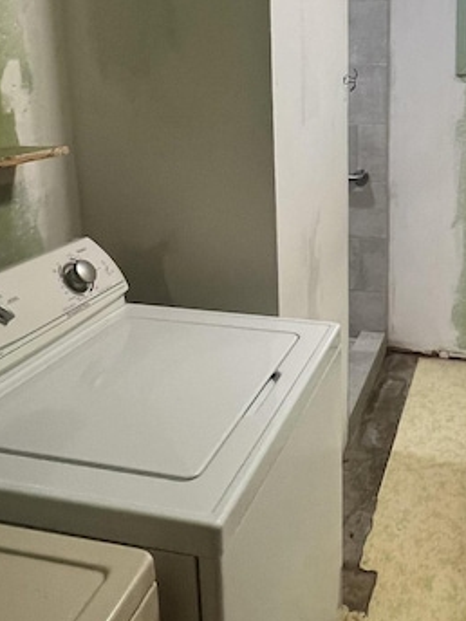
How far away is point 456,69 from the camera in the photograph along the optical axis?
260cm

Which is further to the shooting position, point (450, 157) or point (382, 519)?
point (450, 157)

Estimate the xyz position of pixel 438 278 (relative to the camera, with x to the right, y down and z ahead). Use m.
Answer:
(1.03, -0.16, 3.03)

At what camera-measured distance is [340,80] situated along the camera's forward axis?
201cm

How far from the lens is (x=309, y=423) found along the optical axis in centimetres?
126

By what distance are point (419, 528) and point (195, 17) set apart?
5.58 feet

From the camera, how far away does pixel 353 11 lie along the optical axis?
272 cm

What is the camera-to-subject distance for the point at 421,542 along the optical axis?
2069 mm

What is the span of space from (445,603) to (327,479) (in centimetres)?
74

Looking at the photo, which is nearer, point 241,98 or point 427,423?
point 241,98

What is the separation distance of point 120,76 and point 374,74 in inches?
61.5

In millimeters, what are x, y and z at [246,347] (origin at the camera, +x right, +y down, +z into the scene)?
(41, 64, 1353)

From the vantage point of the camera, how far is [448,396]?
2.84m

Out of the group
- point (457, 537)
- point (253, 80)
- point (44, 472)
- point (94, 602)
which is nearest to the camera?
point (94, 602)

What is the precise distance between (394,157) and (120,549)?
2405mm

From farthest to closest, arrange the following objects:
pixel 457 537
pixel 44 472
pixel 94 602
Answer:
1. pixel 457 537
2. pixel 44 472
3. pixel 94 602

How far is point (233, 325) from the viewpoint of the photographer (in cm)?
146

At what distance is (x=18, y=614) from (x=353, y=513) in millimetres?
1552

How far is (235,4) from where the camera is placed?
1413 millimetres

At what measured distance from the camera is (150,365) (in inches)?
51.9

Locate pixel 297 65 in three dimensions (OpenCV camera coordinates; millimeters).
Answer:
(171, -654, 1583)

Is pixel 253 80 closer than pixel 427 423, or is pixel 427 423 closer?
pixel 253 80

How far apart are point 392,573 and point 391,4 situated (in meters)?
2.27
